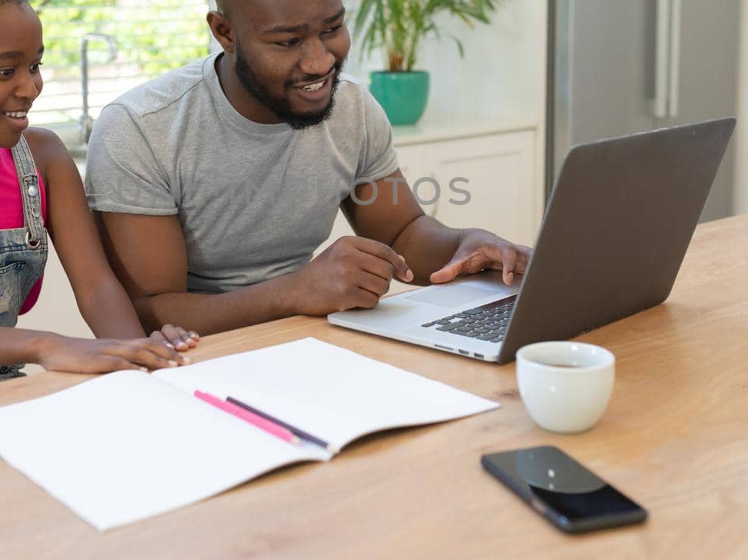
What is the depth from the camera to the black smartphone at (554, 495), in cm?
80.2
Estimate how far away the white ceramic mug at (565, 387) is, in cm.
91.8
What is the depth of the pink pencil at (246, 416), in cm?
95.2
